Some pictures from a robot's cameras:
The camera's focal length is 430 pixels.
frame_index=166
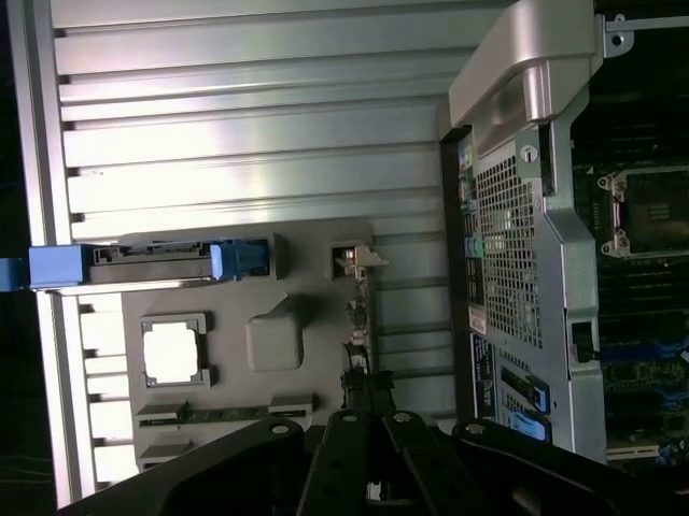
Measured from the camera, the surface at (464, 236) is thirty-five centimetres away.
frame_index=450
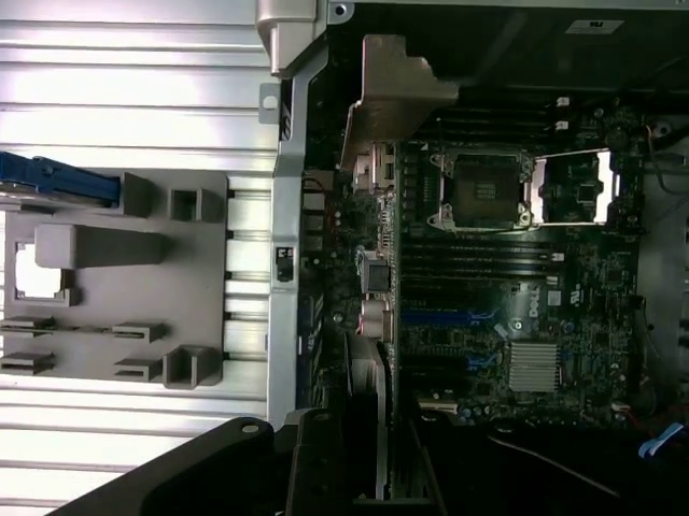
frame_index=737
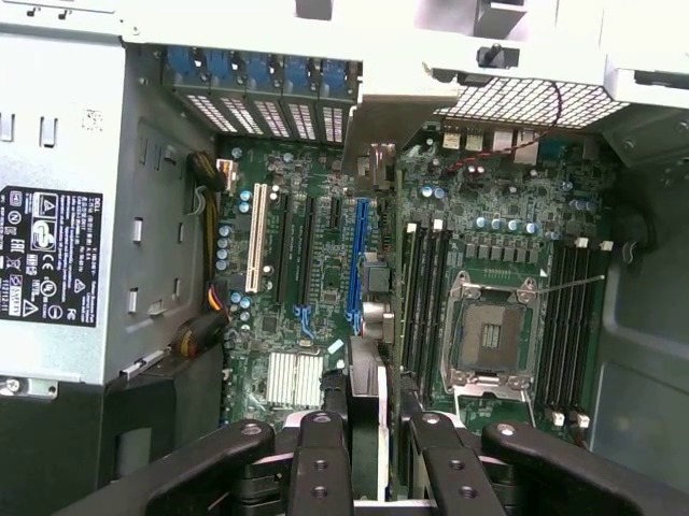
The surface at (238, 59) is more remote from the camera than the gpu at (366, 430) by ten centimetres.
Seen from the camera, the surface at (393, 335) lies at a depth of thirteen centimetres.
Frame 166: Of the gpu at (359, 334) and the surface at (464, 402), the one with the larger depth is the surface at (464, 402).
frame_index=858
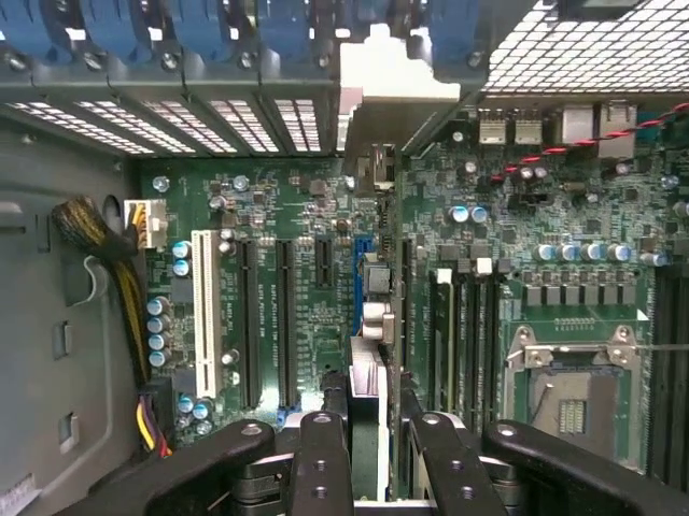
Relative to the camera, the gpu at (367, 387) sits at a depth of thirteen centimetres.
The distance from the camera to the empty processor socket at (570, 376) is twenty-three centimetres.
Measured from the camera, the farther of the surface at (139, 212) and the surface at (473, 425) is the surface at (473, 425).
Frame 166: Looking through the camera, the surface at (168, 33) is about thirty-six centimetres away.
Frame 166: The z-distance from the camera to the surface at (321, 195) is thirty-seven centimetres.
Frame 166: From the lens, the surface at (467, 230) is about thirty-four centimetres away.
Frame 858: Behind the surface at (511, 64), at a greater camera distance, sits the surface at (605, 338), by eight centimetres.
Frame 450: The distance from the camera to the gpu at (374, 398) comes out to thirteen centimetres.
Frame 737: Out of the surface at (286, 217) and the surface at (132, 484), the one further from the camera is the surface at (286, 217).
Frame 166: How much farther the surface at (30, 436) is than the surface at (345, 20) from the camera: ninety centimetres.
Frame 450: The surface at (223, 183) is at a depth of forty-one centimetres.
